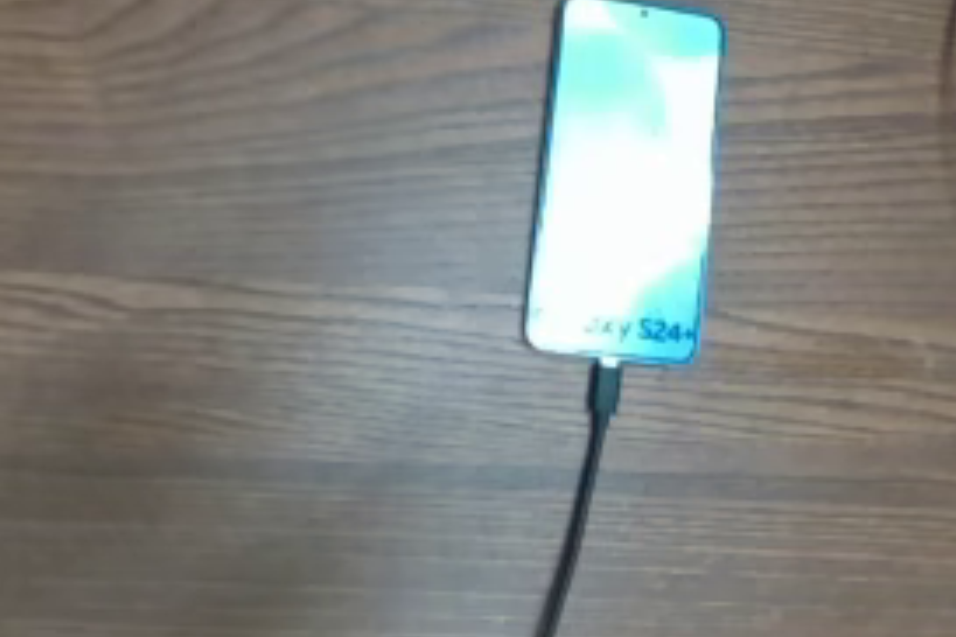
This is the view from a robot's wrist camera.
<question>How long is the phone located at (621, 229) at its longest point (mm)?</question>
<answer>155</answer>
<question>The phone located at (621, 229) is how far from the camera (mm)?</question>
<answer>489</answer>
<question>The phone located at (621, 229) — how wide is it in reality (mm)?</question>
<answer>74</answer>
